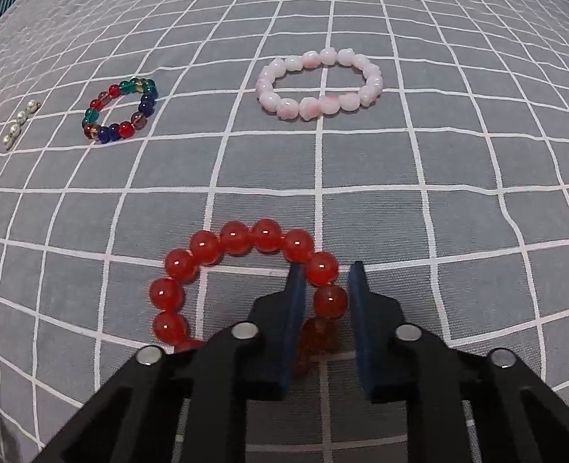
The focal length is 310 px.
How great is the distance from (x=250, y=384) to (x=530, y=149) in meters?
0.193

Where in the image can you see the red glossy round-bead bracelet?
(241,272)

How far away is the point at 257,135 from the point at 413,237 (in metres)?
0.094

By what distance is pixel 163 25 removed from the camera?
0.788 ft

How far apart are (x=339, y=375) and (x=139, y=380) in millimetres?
73

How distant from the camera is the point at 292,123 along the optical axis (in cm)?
16.2

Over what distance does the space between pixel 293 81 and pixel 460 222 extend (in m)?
0.128

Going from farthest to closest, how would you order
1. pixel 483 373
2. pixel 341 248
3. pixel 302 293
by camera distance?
1. pixel 341 248
2. pixel 302 293
3. pixel 483 373

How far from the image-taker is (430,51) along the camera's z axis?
191mm

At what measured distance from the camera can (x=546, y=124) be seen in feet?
0.492

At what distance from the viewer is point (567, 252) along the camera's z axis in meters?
0.113

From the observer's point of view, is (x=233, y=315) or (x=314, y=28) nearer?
(x=233, y=315)

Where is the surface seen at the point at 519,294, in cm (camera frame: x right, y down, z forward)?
(10.4, 3.2, 11.0)

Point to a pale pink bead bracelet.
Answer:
[319,82]

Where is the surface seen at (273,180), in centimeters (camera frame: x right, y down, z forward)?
(-0.5, -2.4, 14.7)

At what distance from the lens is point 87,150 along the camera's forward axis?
0.556ft

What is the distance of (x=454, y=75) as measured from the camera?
17.5 centimetres

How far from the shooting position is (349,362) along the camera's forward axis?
0.360ft

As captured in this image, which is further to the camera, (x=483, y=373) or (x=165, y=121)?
(x=165, y=121)
